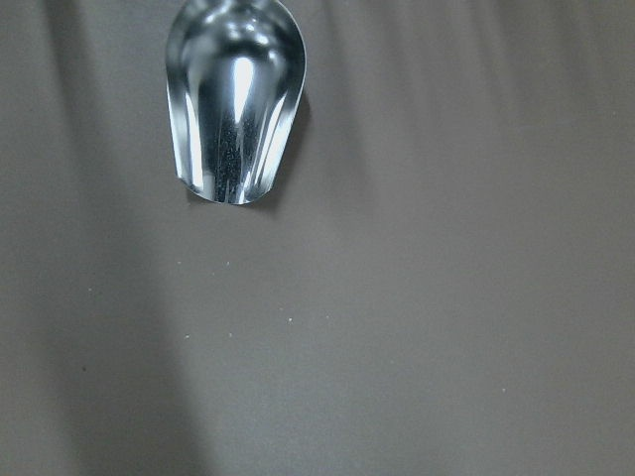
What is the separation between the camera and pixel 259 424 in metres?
0.350

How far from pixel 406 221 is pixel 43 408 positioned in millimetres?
305

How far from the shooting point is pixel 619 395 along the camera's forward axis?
1.271 ft

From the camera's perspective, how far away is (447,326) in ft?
1.215

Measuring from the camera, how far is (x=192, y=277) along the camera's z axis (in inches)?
13.65

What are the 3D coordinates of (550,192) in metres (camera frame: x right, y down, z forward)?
(0.193, -0.036, 0.383)

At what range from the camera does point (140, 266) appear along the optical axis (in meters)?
0.342

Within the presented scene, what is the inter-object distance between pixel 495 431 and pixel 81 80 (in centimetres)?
42.3

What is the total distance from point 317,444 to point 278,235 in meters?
0.165

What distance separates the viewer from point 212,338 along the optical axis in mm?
347

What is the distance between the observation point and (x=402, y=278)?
36.6cm

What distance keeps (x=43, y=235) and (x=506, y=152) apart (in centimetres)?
36.6

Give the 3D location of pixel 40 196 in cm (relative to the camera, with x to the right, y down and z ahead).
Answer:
(-20.3, -2.9, 33.4)

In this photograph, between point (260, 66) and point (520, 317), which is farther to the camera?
point (520, 317)

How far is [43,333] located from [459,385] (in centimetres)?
32.0

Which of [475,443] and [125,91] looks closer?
[125,91]

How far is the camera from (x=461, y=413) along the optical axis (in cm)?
37.0

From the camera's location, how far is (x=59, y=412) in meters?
0.333

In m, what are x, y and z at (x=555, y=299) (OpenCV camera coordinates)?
(0.197, 0.053, 0.382)

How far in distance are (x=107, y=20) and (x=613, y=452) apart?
0.536m

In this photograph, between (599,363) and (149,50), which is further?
(599,363)
